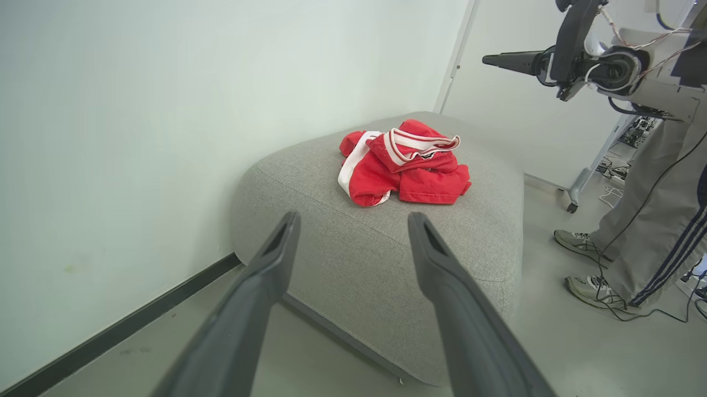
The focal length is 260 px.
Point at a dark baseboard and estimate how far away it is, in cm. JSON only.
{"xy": [143, 317], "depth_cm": 49.5}
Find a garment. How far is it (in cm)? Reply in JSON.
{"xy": [401, 160], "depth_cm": 41.5}
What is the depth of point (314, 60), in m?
0.603
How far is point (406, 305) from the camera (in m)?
0.401
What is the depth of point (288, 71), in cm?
55.3
